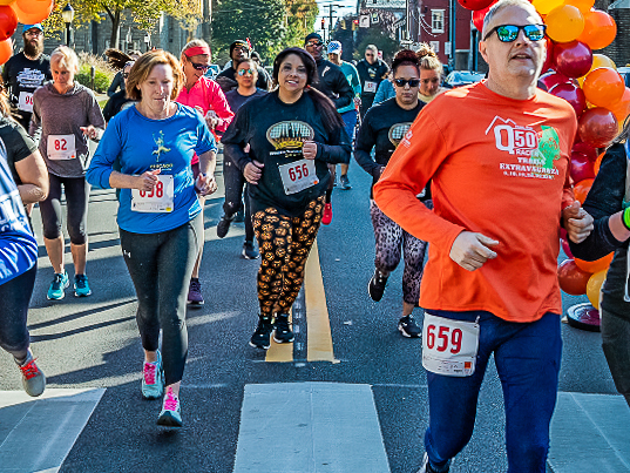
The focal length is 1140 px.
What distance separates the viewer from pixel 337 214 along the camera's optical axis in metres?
15.5

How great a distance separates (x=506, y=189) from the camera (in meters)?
4.14

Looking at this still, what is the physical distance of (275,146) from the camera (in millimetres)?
8048

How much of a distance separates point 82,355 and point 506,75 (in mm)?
4521

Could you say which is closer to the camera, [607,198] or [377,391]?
[607,198]

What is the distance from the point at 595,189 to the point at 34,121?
7.04 meters

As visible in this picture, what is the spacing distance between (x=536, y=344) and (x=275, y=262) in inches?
160

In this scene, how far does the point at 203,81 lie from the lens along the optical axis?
1183 centimetres

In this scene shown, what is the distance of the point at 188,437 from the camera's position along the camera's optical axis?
6101mm

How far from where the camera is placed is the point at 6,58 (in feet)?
28.7

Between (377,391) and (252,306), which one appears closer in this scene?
(377,391)

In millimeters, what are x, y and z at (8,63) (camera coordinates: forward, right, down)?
(10696, -2881, -1621)

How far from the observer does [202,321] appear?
29.6 feet

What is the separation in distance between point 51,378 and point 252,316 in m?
2.32

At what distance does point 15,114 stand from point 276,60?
3.28 meters

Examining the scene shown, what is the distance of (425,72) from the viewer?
9.36 metres

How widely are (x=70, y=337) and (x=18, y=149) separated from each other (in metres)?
2.63

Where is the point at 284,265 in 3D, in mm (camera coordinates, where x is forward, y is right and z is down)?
(8005, -216, 206)

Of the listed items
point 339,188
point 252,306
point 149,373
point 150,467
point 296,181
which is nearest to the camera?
point 150,467

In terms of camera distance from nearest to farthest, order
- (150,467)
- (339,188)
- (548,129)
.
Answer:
(548,129)
(150,467)
(339,188)

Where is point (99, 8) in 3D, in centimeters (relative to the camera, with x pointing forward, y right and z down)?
(5144, -972, -1022)

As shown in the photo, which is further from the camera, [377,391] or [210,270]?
[210,270]

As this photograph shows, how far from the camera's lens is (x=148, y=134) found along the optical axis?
682cm
